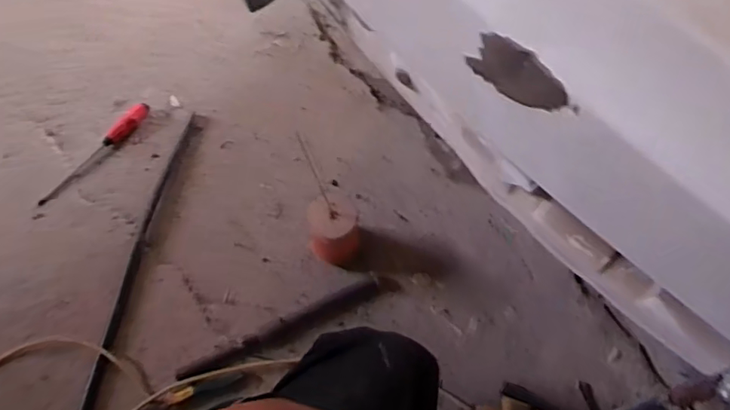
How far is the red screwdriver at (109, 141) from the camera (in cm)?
106.3
